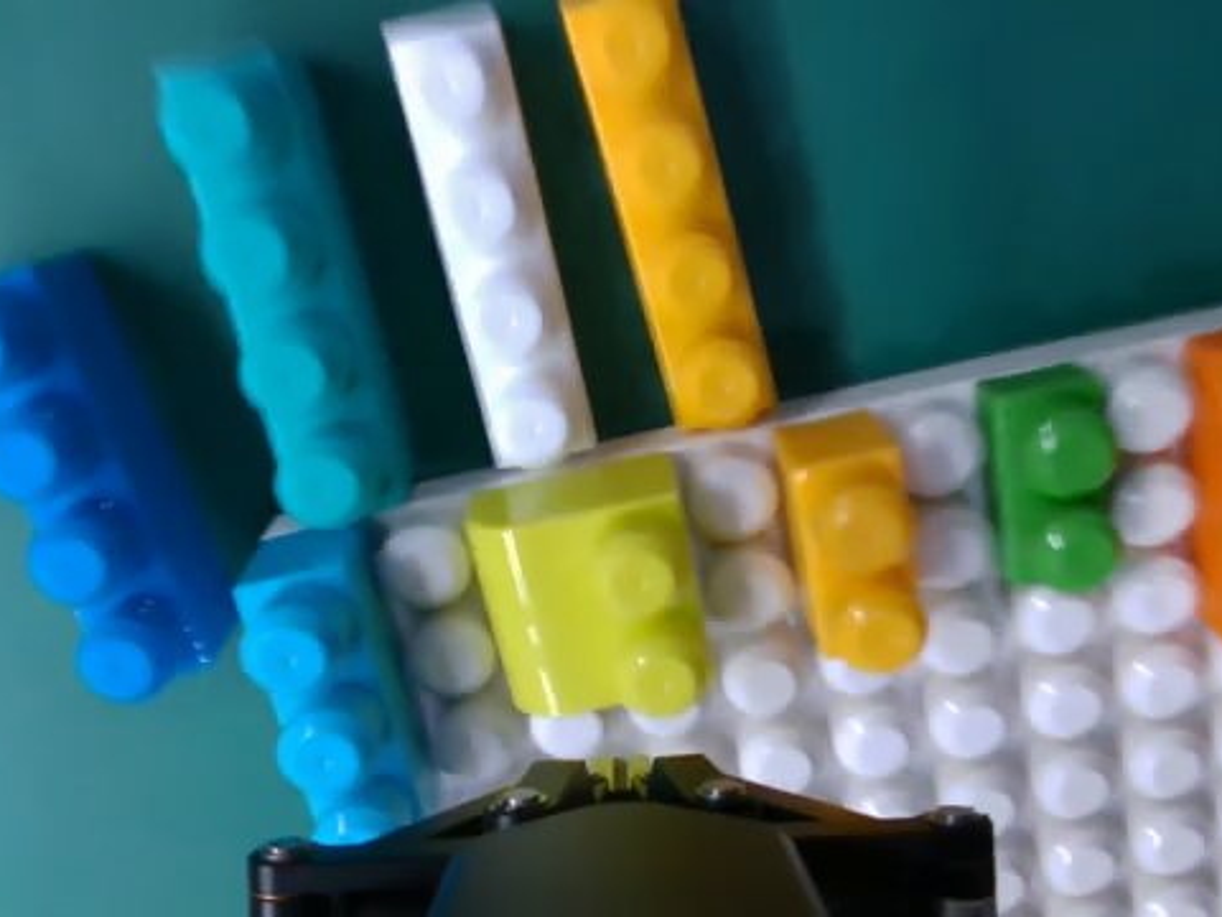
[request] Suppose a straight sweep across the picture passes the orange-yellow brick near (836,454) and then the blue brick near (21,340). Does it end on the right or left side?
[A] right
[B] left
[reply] B
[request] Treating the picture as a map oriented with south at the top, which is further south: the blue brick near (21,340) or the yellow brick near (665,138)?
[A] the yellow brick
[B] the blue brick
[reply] A
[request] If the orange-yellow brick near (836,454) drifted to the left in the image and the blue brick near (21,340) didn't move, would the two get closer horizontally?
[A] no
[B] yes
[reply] B
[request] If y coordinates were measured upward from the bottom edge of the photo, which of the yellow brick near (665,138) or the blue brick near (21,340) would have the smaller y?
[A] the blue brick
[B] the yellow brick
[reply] A
